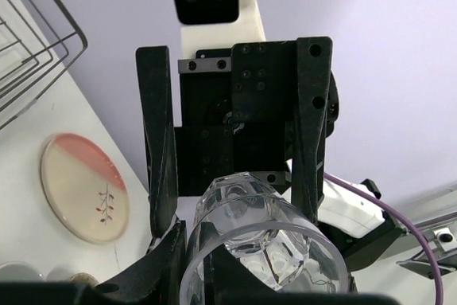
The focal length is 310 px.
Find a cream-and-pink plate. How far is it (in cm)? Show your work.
Location: (84, 187)
Opposite edges: (52, 140), (117, 237)
Apparent size = √((117 − 52)² + (237 − 140)²) = 117 px
Physical size ≈ 20.2 cm
Distance = focal length × physical size ÷ apparent size = 310 × 20.2 ÷ 117 = 53.5 cm
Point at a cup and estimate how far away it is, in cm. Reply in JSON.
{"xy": [12, 271], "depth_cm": 28.6}
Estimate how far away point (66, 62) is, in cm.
66.4
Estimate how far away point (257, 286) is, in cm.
8.0
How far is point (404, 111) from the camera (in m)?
0.71
